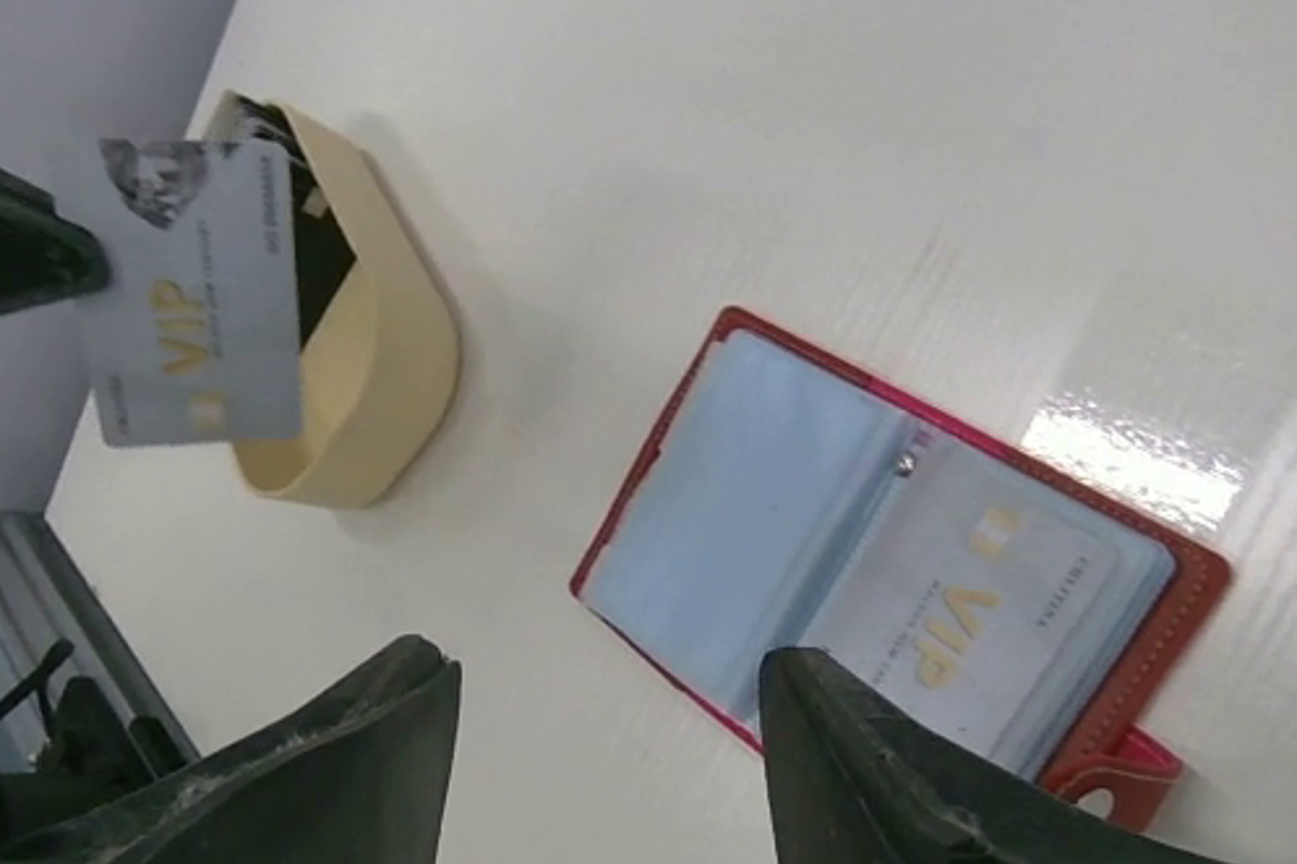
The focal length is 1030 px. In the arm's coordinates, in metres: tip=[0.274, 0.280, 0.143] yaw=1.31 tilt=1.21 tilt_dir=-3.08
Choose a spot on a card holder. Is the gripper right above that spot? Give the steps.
Card holder: at (799, 502)
Going straight down, the gripper lands at: (946, 703)
Offset right in the image ≈ -0.037 m
Offset up in the image ≈ 0.054 m
Image right, in the arm's axes = (cos(yaw), sin(yaw)) = (cos(1.31), sin(1.31)) = (0.258, 0.966)
Image up, in the arm's axes = (-sin(yaw), cos(yaw)) = (-0.966, 0.258)
Move = offset right * image right + offset up * image up = -0.037 * (0.258, 0.966) + 0.054 * (-0.966, 0.258) = (-0.062, -0.022) m
New position = tip + move = (0.274, 0.280) + (-0.062, -0.022) = (0.212, 0.258) m
Length of the move = sqrt((-0.062)^2 + (-0.022)^2) = 0.066 m
Lined up (within 0.02 m)? 0.066 >= 0.02, so no
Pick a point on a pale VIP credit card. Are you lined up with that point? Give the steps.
Pale VIP credit card: at (191, 335)
Going straight down, the gripper lands at: (946, 703)
Offset right in the image ≈ -0.150 m
Offset up in the image ≈ 0.094 m
Image right, in the arm's axes = (cos(yaw), sin(yaw)) = (cos(1.31), sin(1.31)) = (0.258, 0.966)
Image up, in the arm's axes = (-sin(yaw), cos(yaw)) = (-0.966, 0.258)
Move = offset right * image right + offset up * image up = -0.150 * (0.258, 0.966) + 0.094 * (-0.966, 0.258) = (-0.130, -0.121) m
New position = tip + move = (0.274, 0.280) + (-0.130, -0.121) = (0.144, 0.159) m
Length of the move = sqrt((-0.130)^2 + (-0.121)^2) = 0.178 m
Lined up (within 0.02 m)? 0.178 >= 0.02, so no
